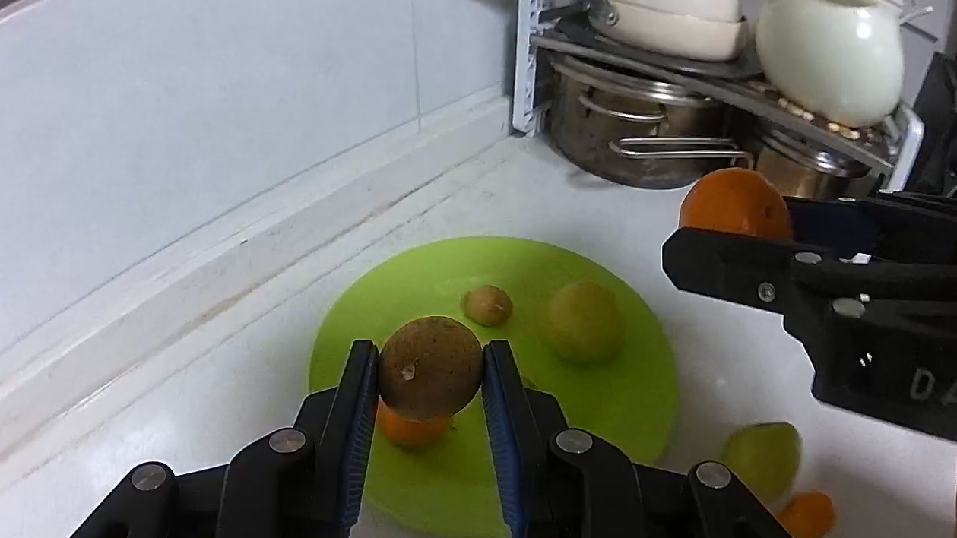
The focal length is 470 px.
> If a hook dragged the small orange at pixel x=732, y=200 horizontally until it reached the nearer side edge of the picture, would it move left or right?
Right
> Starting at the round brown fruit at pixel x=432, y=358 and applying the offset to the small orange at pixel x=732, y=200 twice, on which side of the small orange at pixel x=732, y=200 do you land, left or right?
Right
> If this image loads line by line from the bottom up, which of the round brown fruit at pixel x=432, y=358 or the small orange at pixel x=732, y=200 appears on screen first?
The round brown fruit
